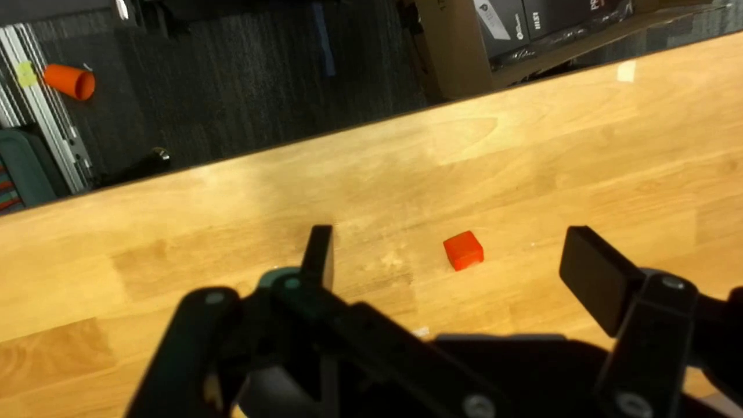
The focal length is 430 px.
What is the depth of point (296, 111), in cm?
123.6
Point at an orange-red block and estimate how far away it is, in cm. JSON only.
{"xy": [465, 254], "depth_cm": 58.2}
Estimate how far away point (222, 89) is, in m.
1.178
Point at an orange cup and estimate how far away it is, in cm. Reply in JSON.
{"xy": [73, 80], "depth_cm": 104.1}
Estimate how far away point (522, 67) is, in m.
1.060
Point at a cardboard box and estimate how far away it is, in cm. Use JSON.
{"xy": [439, 22], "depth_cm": 101.0}
